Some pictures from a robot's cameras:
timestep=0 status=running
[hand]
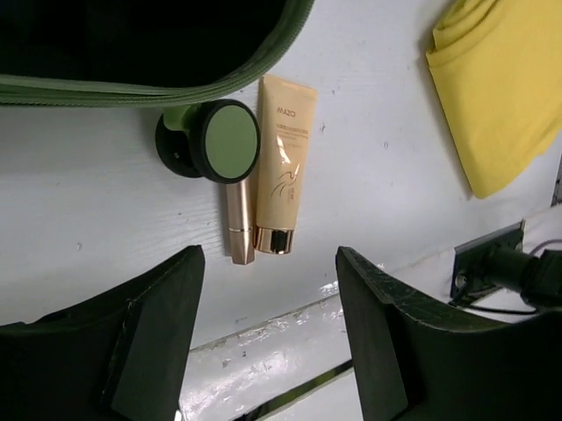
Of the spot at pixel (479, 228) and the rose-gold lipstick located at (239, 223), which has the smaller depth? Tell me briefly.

The rose-gold lipstick located at (239, 223) is the nearer one.

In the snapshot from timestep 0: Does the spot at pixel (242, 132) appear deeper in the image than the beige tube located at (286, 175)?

Nope.

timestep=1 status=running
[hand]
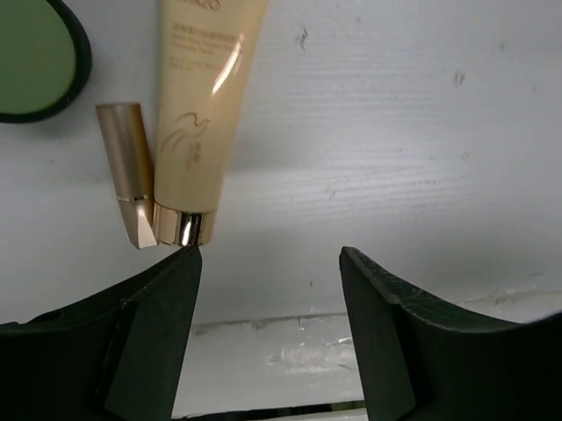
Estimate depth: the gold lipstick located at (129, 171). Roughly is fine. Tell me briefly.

Close to 18 cm.

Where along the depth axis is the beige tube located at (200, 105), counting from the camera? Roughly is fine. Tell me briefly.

It's about 16 cm away.

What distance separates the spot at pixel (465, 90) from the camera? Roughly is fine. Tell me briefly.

The spot at pixel (465, 90) sits about 19 cm away.

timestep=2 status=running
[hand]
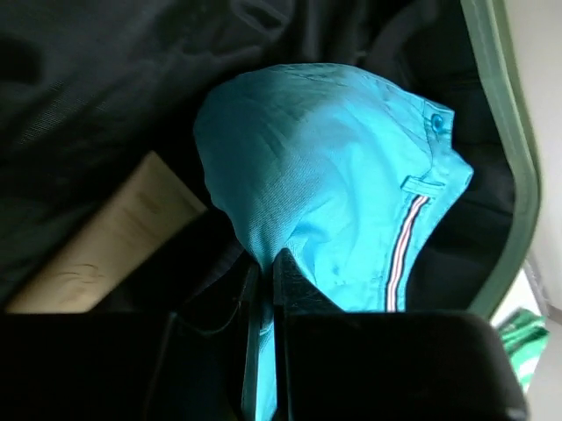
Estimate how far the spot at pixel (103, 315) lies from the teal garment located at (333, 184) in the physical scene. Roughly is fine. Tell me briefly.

~17 cm

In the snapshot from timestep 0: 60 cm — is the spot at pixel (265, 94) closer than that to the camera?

Yep.

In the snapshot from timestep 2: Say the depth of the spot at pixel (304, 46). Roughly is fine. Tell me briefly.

The depth is 25 cm.

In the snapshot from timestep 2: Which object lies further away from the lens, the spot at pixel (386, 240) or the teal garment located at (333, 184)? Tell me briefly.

I'd go with the spot at pixel (386, 240).

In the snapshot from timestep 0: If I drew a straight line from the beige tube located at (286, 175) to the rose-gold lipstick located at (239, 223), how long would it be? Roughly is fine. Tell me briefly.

That's roughly 5 cm.

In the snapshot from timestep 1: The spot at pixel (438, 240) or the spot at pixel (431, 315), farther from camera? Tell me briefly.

The spot at pixel (438, 240).

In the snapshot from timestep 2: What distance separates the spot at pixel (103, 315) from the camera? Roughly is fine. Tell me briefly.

Depth: 3 cm.

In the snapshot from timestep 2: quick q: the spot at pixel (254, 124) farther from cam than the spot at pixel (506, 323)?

Nope.

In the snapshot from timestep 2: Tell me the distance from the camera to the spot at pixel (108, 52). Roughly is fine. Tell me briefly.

18 cm.

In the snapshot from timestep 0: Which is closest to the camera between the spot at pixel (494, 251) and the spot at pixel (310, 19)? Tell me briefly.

The spot at pixel (310, 19) is closer to the camera.

